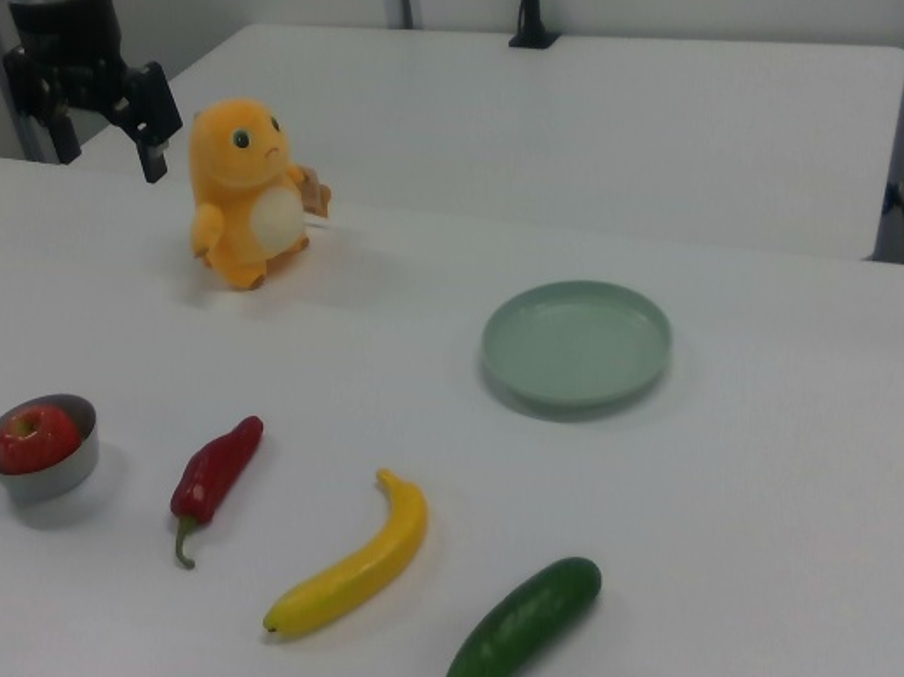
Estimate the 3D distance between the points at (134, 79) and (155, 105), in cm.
2.8
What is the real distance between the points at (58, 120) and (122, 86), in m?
0.09
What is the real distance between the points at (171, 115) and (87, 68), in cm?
7.3
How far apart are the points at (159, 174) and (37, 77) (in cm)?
13.4
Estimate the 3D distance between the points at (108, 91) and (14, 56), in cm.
9.4
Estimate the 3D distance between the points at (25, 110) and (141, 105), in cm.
13.2
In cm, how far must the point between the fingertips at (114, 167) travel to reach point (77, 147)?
4.6
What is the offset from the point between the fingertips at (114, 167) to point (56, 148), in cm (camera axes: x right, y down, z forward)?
-4.9, -1.6, 0.1
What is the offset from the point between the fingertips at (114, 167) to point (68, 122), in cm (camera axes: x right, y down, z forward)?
-4.0, -3.9, 0.3
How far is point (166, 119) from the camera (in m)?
0.85
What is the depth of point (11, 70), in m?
0.87
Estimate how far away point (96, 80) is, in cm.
83.1
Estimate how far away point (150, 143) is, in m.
0.85
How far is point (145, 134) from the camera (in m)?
0.85
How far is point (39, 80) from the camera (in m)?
0.89
